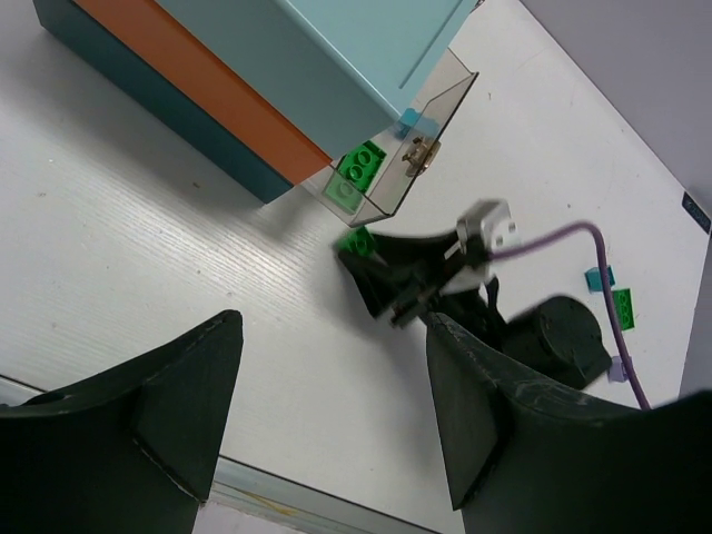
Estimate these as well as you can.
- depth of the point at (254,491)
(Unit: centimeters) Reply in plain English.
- About 41.1 cm.
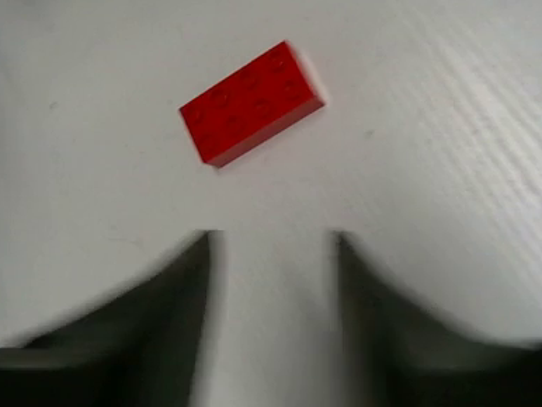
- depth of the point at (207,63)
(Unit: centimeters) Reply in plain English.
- About 28.9 cm.
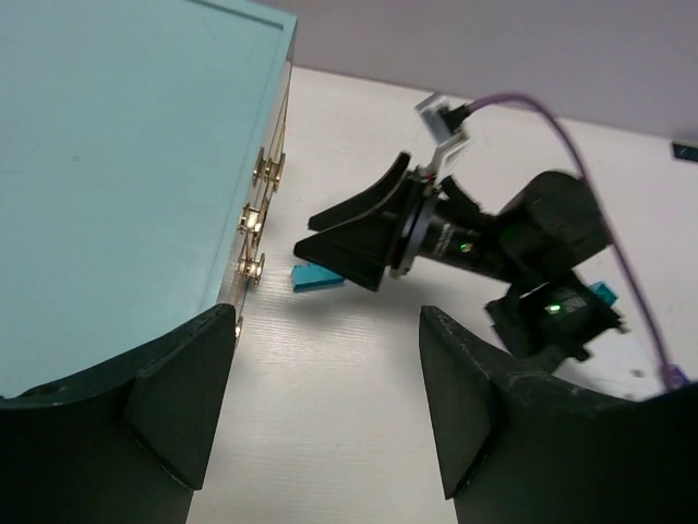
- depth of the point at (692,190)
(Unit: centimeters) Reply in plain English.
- About 68.3 cm.
